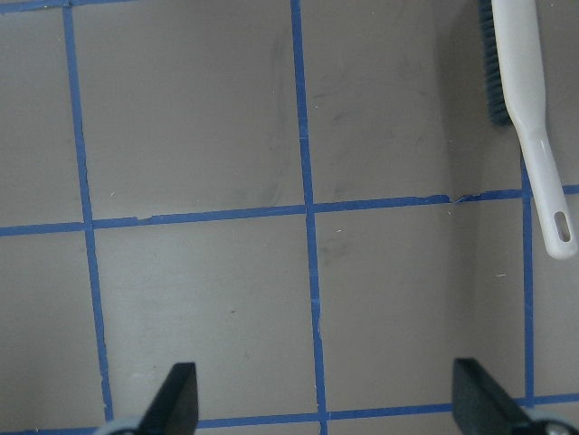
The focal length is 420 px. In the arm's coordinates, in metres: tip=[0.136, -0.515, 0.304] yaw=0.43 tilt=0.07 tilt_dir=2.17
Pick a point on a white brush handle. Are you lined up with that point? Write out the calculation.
White brush handle: at (513, 15)
Going straight down, the gripper lands at: (306, 263)
Error right in the picture ≈ 0.197 m
Error up in the picture ≈ 0.238 m
Picture right, in the arm's axes = (cos(yaw), sin(yaw)) = (cos(0.43), sin(0.43)) = (0.909, 0.417)
Picture up, in the arm's axes = (-sin(yaw), cos(yaw)) = (-0.417, 0.909)
Move = error right * picture right + error up * picture up = 0.197 * (0.909, 0.417) + 0.238 * (-0.417, 0.909) = (0.080, 0.298) m
Goal = tip + move = (0.136, -0.515) + (0.080, 0.298) = (0.216, -0.217) m
Distance to move = sqrt(0.080^2 + 0.298^2) = 0.309 m
Lined up (within 0.02 m)? 0.309 >= 0.02, so no
